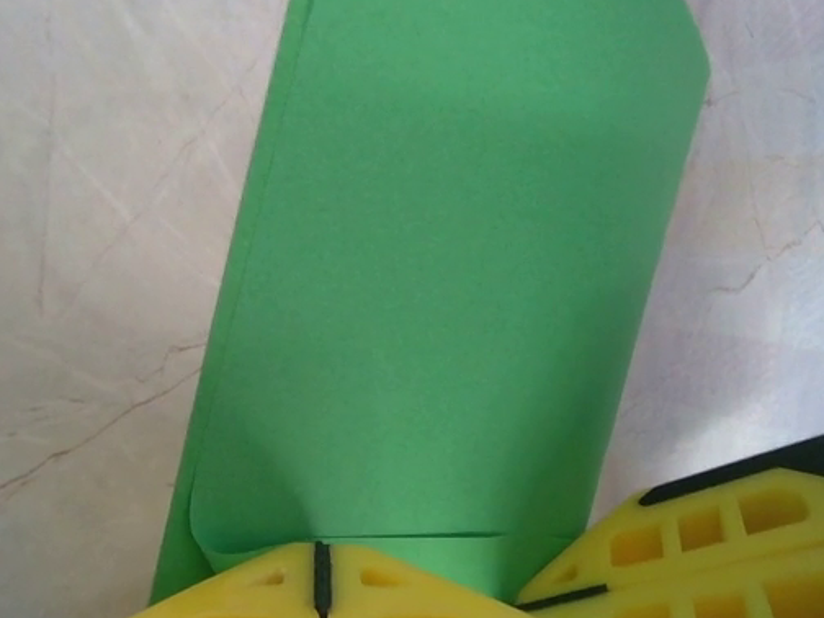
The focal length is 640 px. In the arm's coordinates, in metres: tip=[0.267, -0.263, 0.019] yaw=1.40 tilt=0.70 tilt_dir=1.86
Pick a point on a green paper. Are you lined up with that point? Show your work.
Green paper: pixel (458, 270)
Spot straight below the gripper: (310, 571)
Offset right in the picture ≈ 0.028 m
Offset up in the picture ≈ 0.043 m
Picture right, in the arm's axes = (cos(yaw), sin(yaw)) = (cos(1.40), sin(1.40)) = (0.170, 0.985)
Picture up, in the arm's axes = (-sin(yaw), cos(yaw)) = (-0.985, 0.170)
Move = offset right × picture right + offset up × picture up = 0.028 × (0.170, 0.985) + 0.043 × (-0.985, 0.170) = (-0.038, 0.035) m
New position = tip + move = (0.267, -0.263) + (-0.038, 0.035) = (0.229, -0.228) m
Distance to move = √((-0.038)² + 0.035²) = 0.052 m
Lined up (within 0.02 m)? 0.052 ≥ 0.02, so no
